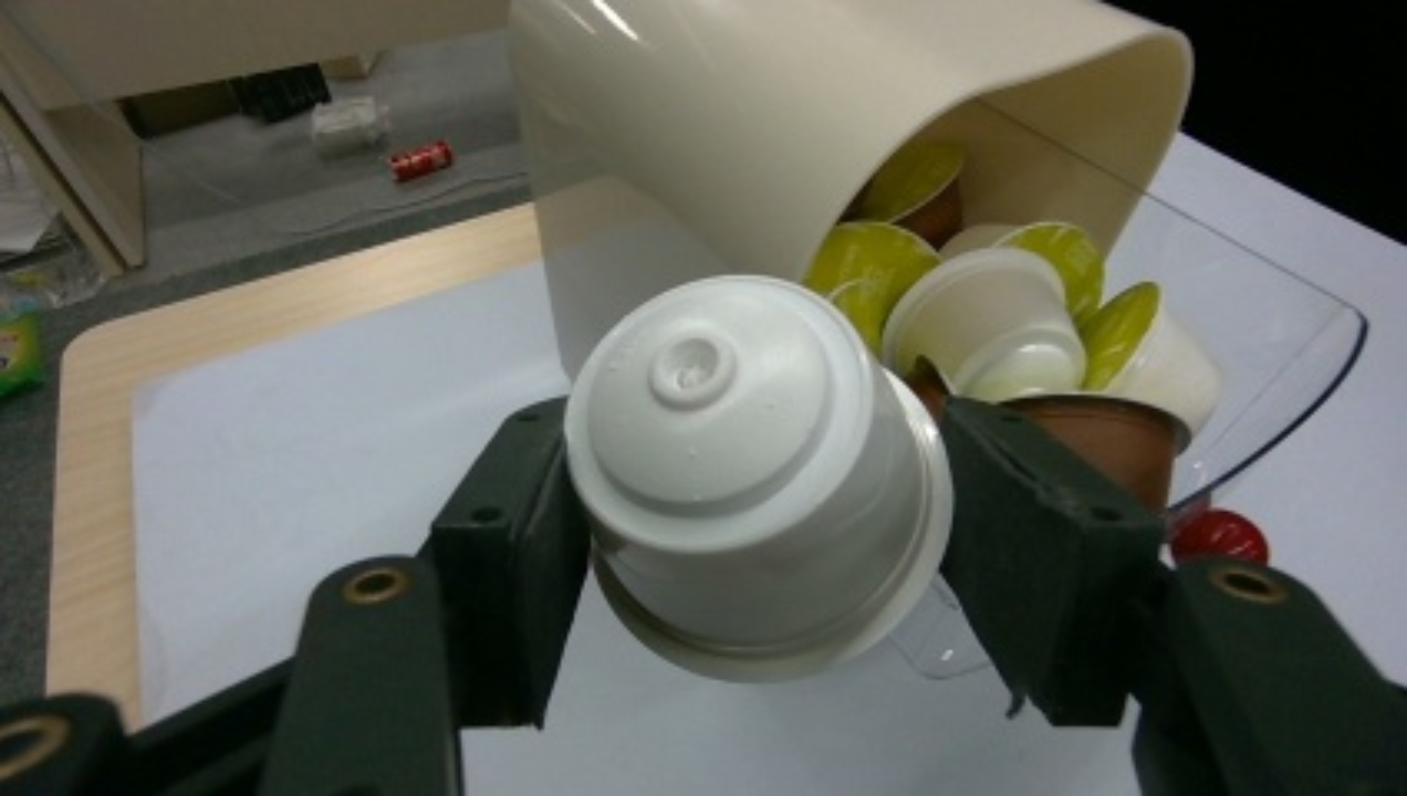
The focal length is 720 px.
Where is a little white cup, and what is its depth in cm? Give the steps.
Position in the image: (980, 323)
Edge pixels: (887, 325), (1073, 325)
Size in pixels = 1073 − 887 = 186 px
Physical size ≈ 4.5 cm
Depth = focal length × physical size ÷ size in pixels = 720 × 4.5 ÷ 186 = 17.4 cm
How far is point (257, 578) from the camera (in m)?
0.292
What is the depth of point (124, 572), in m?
0.313
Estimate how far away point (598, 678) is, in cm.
26.7
